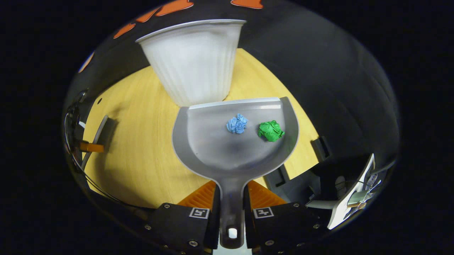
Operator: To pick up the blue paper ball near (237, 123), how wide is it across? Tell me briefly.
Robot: About 29 millimeters, judging by the image.
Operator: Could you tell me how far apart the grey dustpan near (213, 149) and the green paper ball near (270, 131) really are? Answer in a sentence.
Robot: My estimate is 92 millimeters.
